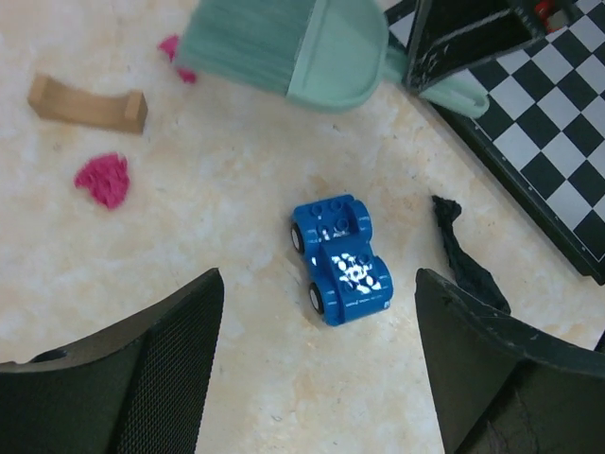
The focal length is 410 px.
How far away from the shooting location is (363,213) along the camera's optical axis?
0.311m

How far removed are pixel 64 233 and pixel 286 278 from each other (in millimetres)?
165

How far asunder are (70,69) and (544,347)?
0.380m

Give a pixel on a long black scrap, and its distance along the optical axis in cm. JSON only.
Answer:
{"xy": [471, 275], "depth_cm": 33.4}

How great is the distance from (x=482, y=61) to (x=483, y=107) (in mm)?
65

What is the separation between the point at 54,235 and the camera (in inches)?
11.81

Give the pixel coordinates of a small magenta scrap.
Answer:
(169, 49)

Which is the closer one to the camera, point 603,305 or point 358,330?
point 358,330

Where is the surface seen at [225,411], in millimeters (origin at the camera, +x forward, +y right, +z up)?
(288, -54, -130)

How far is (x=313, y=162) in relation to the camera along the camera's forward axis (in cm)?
35.1

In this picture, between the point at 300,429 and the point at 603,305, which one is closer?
the point at 300,429

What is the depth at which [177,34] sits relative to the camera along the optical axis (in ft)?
1.175

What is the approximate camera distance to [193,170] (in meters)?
0.331

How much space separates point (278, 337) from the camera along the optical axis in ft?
1.010

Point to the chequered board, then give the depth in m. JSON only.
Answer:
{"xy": [574, 123], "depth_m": 0.386}

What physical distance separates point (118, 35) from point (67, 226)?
170mm

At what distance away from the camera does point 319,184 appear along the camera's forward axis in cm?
34.6

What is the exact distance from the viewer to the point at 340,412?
30.1 cm

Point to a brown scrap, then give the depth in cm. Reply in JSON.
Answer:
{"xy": [87, 102], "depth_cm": 32.0}

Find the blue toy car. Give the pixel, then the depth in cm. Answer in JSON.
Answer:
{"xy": [342, 257], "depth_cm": 29.5}

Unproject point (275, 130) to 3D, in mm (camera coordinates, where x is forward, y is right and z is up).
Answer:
(353, -23, 82)

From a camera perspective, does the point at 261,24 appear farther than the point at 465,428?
Yes
